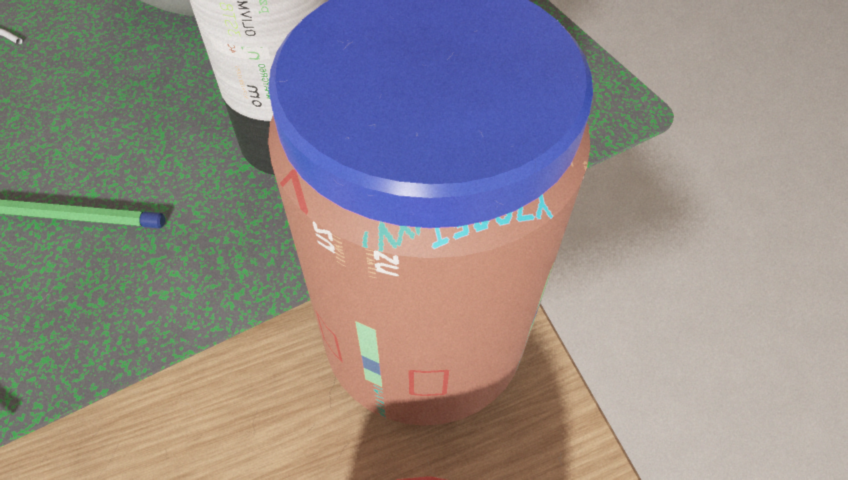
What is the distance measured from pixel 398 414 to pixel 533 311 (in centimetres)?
7.0

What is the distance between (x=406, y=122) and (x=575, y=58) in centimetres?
4.7

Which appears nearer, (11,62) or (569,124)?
(569,124)

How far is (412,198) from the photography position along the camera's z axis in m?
0.13

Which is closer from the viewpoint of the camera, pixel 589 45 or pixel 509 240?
pixel 509 240

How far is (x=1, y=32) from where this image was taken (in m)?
0.38

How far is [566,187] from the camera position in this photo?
15.3 centimetres

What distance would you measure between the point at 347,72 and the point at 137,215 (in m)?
0.19

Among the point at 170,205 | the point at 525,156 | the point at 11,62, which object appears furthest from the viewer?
the point at 11,62

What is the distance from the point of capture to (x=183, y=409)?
254 millimetres

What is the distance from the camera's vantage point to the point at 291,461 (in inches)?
9.54

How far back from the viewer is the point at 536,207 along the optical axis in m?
0.15

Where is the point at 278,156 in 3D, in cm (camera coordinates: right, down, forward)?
(-3.7, -2.1, 15.8)

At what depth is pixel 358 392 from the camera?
0.24m

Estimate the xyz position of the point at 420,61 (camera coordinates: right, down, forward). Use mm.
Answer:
(-1, -44, 152)

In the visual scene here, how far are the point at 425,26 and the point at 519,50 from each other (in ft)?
0.08

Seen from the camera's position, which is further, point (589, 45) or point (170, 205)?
point (589, 45)

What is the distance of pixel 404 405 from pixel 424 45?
130 mm

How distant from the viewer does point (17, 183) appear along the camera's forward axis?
317 millimetres

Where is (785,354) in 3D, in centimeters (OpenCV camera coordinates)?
(70.6, 22.4, 120.7)

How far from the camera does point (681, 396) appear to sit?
115.7 centimetres

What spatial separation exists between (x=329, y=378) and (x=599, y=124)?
8.00 inches

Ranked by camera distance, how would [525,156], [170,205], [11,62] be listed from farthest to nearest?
[11,62], [170,205], [525,156]
